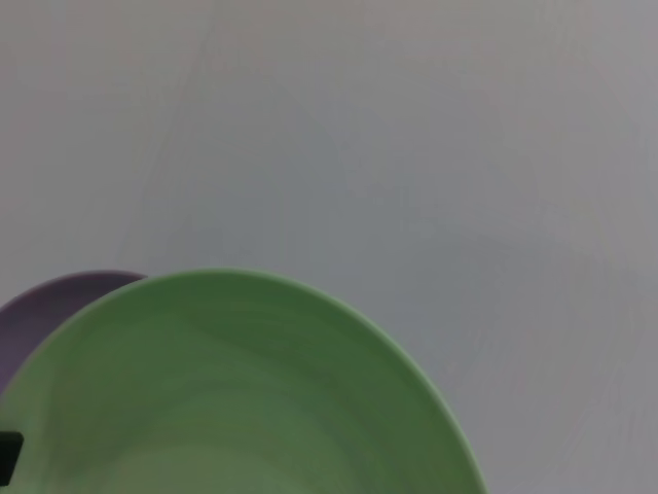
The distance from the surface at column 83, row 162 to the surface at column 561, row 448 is 50.0cm.
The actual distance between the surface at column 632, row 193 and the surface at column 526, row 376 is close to 17.0cm.
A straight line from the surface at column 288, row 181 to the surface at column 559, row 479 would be 33.3cm long.
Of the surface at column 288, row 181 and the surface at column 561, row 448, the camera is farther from the surface at column 288, row 181.
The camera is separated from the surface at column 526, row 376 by 49.8cm.
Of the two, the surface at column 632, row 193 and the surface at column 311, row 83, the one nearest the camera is the surface at column 632, row 193.
